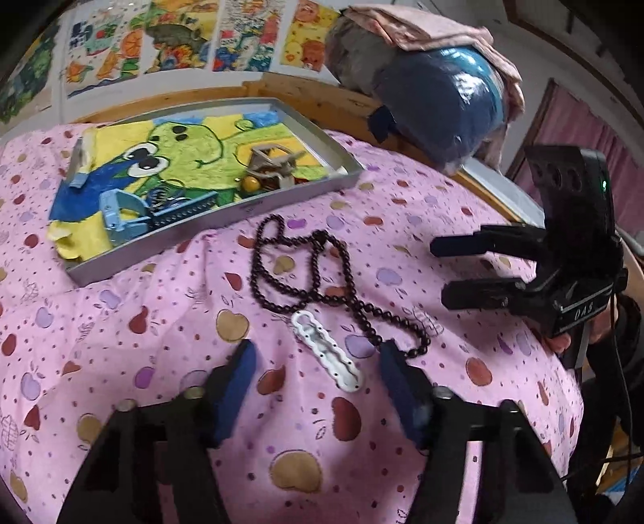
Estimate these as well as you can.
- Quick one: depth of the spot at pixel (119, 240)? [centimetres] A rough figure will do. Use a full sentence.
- The spot at pixel (119, 240) sits 16 centimetres from the camera.
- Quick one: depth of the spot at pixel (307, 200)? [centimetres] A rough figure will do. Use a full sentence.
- The spot at pixel (307, 200) sits 26 centimetres from the camera.
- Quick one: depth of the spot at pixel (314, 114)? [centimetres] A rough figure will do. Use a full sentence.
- The spot at pixel (314, 114) sits 64 centimetres from the camera.
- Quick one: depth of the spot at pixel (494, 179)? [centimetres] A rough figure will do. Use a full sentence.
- The spot at pixel (494, 179) sits 53 centimetres from the camera.
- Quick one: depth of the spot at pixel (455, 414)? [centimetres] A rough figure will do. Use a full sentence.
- The spot at pixel (455, 414) sits 6 centimetres from the camera.
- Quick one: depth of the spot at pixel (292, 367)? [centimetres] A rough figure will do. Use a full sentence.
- The spot at pixel (292, 367) sits 12 centimetres from the camera.
